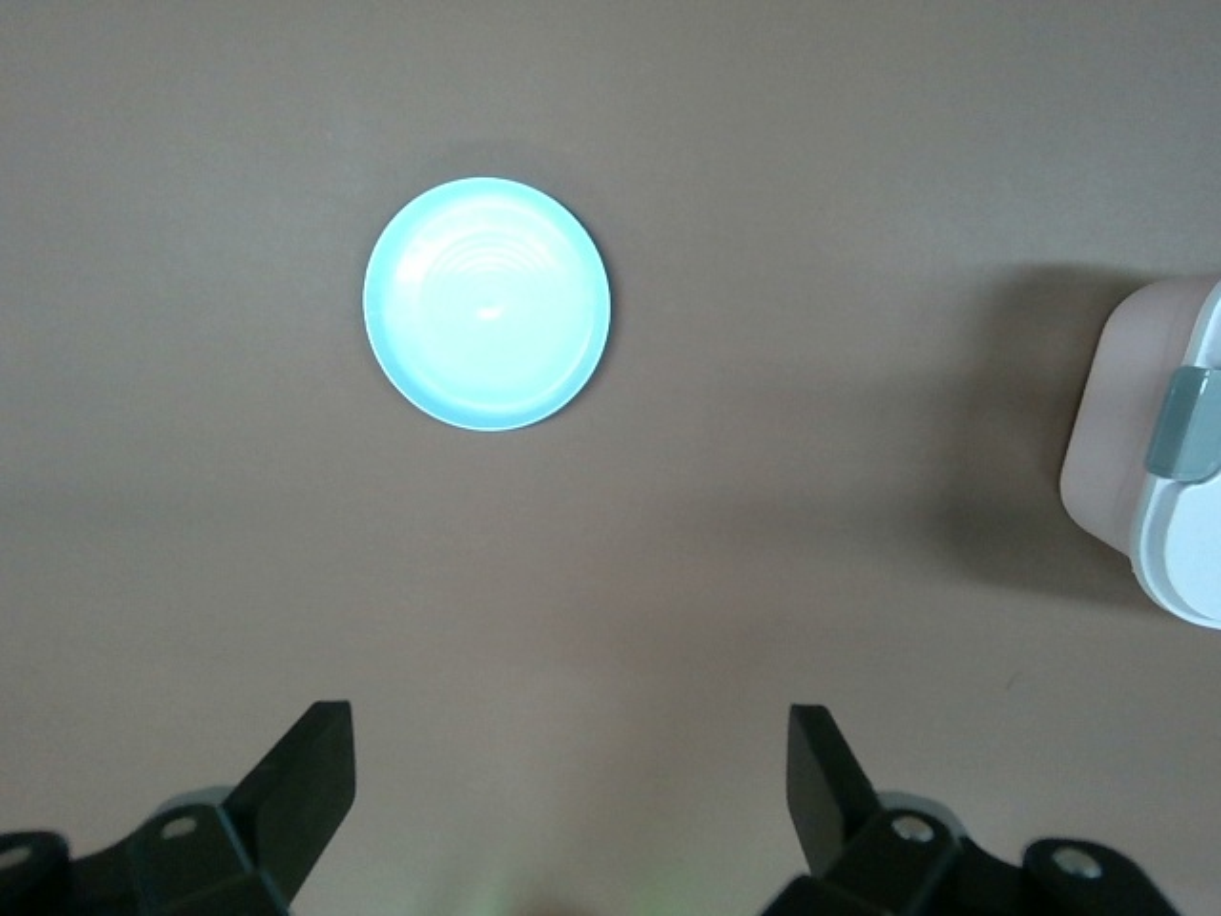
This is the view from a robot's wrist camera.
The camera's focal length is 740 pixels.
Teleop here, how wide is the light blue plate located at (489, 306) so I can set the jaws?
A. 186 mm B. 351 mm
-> A
